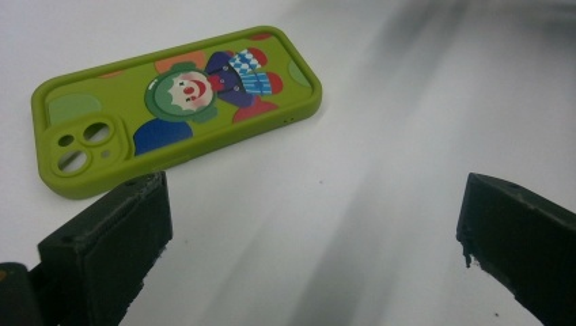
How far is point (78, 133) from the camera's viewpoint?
14.7 centimetres

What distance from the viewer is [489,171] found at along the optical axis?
0.555 feet

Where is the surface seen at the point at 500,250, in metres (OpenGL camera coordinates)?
(0.052, -0.021, -0.071)

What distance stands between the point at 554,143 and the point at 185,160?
22.3 cm

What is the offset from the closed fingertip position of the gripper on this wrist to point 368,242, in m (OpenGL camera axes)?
(0.030, -0.031, -0.030)

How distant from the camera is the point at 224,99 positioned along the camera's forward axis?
0.167 meters

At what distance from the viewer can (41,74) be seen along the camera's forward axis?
18.2 cm

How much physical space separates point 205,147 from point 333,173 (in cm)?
7.0

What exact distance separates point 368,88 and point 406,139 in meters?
0.043

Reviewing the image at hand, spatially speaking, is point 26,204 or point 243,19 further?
point 243,19

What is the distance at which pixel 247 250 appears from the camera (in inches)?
5.40

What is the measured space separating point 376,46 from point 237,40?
0.102 m

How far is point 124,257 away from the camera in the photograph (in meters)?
0.064

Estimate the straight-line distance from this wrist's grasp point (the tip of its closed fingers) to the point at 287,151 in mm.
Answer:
55

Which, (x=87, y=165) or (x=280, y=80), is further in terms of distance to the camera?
(x=280, y=80)

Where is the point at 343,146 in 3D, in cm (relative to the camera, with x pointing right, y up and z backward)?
(3.2, 1.0, -17.0)

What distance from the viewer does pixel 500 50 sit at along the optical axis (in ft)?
0.734

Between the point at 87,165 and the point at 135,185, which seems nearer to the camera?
the point at 135,185

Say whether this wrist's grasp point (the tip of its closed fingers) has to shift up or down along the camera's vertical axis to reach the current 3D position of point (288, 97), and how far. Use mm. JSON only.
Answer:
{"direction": "up", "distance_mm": 46}

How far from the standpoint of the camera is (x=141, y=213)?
0.072 m

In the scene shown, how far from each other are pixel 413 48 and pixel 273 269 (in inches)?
7.37

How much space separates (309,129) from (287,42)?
63mm

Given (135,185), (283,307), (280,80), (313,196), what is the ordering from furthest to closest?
(280,80)
(313,196)
(283,307)
(135,185)

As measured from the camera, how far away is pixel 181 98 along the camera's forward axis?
165 mm

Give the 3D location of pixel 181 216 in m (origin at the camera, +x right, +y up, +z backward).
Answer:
(-0.052, -0.026, -0.143)

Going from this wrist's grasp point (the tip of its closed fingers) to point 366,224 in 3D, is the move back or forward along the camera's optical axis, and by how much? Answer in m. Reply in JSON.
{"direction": "forward", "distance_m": 0.034}

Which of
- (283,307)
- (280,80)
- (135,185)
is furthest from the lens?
(280,80)
